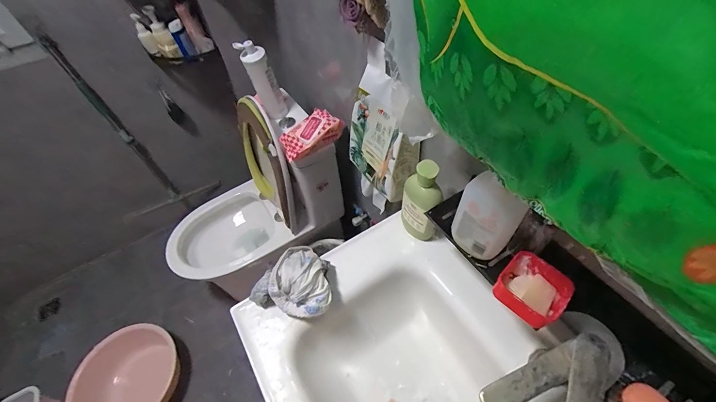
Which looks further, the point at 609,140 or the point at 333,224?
the point at 333,224

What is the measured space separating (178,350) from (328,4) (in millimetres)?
1501

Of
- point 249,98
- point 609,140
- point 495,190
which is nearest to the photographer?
point 609,140

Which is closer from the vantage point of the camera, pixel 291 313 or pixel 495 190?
pixel 495 190

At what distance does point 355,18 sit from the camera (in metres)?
0.579

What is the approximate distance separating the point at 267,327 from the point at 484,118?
22.19 inches

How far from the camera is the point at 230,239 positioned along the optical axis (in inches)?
54.37

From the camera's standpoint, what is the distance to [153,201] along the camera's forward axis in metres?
1.525

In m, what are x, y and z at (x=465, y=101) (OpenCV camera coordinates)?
(0.085, -0.078, 0.250)

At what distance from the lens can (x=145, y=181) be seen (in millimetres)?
1474

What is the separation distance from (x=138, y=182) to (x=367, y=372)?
137.0cm

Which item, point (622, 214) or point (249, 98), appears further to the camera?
point (249, 98)

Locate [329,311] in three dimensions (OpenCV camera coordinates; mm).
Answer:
(-58, 225, 643)

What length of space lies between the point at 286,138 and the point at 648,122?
0.851 meters

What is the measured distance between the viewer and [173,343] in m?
1.380

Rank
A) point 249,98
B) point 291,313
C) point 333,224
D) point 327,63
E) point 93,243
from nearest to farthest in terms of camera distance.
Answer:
point 291,313, point 249,98, point 327,63, point 333,224, point 93,243

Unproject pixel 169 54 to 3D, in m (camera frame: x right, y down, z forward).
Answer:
(-0.659, -0.512, 1.108)

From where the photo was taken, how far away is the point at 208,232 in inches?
52.45

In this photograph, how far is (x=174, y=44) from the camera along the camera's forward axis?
108.6cm

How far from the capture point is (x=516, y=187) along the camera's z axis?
0.284 metres

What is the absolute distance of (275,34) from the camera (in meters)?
1.059

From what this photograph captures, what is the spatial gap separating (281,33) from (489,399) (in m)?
1.130

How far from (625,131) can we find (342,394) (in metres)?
0.688
